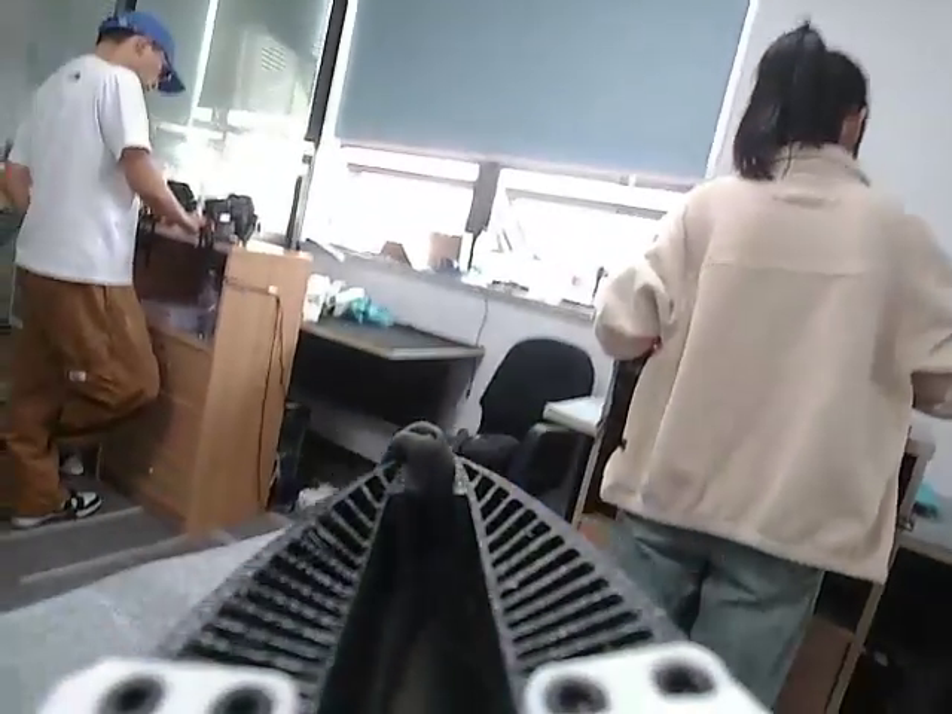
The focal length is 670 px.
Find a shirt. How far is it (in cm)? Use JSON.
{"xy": [795, 293], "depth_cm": 92.3}
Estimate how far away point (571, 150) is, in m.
2.37
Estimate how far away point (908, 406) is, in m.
0.91
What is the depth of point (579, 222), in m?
2.36
